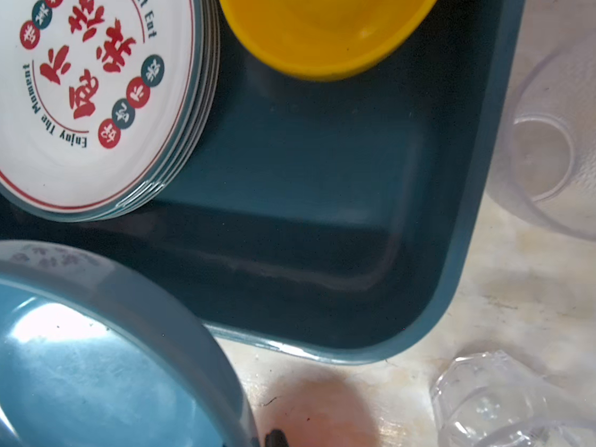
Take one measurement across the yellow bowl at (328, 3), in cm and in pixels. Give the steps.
Physical size ≈ 9.3 cm
Edges: (223, 12), (429, 12)
Size in pixels = 429 - 223 = 206 px
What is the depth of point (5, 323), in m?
0.111
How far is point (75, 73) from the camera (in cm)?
24.6
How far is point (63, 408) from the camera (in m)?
0.118
